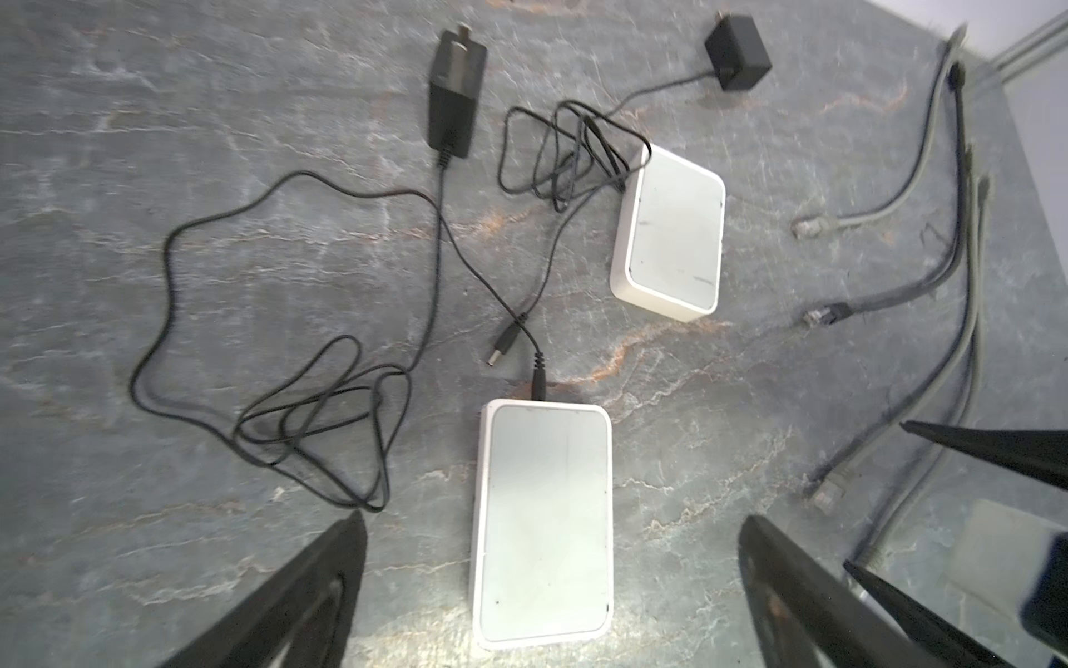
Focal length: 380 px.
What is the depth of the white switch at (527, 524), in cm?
19.7
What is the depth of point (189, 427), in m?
0.172
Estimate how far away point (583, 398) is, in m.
0.231
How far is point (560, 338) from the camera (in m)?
0.235
